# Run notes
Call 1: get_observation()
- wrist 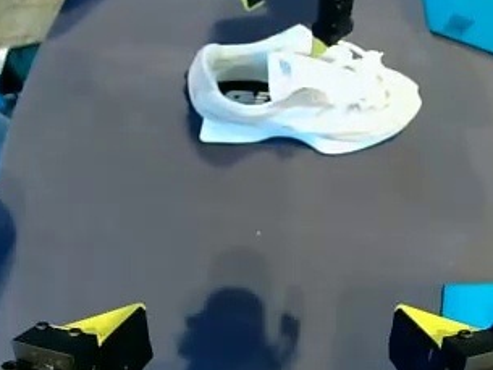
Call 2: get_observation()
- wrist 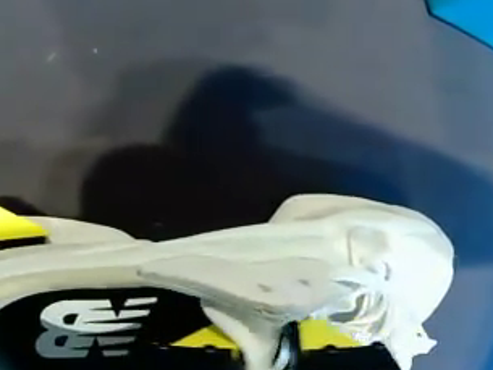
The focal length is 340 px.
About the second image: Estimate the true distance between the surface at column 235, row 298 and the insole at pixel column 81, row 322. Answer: 8.3 cm.
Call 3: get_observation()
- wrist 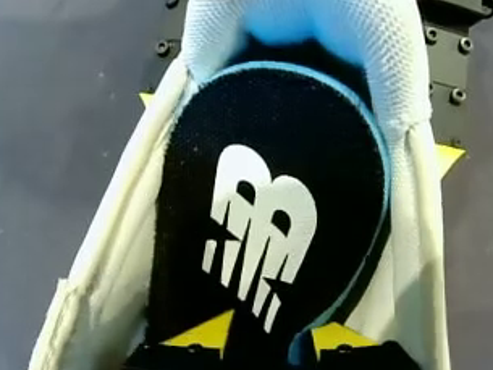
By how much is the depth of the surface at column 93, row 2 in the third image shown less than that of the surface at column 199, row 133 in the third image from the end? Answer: 21.9 cm.
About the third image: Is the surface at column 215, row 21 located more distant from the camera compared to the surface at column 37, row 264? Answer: No.
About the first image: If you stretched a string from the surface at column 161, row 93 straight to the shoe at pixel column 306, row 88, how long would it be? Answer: 21.6 cm.
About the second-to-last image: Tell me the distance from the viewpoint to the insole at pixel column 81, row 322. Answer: 12.8 cm.
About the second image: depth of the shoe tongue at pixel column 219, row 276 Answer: 9.6 cm.
